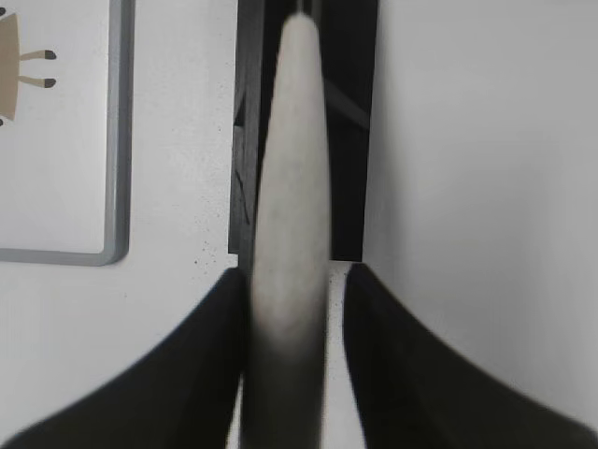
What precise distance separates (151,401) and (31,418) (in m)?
0.290

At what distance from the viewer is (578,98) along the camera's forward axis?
0.255 m

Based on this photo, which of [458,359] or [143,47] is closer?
[458,359]

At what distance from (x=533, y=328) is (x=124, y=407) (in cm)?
26.1

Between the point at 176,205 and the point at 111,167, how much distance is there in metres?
0.043

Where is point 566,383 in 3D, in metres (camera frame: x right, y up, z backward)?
(0.154, -0.102, -0.268)

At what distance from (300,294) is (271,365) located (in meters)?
0.015

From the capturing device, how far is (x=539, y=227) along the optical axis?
0.262 metres

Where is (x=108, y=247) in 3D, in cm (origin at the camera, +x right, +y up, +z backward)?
(-11.3, -2.4, -27.1)

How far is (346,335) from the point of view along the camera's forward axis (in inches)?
4.46

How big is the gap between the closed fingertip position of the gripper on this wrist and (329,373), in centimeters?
17.3

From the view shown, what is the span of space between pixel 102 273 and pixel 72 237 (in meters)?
0.028

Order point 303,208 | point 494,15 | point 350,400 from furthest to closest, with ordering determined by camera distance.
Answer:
point 350,400, point 494,15, point 303,208

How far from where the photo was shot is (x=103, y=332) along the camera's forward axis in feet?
0.930

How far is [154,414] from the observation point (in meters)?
0.061

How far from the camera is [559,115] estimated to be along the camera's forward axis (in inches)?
10.09

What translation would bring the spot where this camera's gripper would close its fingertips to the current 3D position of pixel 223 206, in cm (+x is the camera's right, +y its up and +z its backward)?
(-4.5, 2.6, -15.2)

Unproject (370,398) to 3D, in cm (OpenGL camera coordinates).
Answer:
(1.4, -3.7, -9.0)

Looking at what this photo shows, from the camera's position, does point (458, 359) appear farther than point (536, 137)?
No

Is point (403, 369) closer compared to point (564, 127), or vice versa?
point (403, 369)

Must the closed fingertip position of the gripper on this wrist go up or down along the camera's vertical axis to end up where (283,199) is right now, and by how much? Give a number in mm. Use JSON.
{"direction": "up", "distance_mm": 27}

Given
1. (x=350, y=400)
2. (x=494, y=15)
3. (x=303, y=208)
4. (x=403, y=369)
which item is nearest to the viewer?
(x=403, y=369)

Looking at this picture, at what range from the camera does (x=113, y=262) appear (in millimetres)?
277

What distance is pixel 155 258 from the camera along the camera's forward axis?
0.278 metres

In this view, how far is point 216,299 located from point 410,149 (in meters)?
0.192

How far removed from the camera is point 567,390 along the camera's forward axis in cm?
26.8

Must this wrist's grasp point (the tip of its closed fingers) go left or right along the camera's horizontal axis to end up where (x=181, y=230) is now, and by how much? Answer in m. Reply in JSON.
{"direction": "left", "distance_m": 0.071}
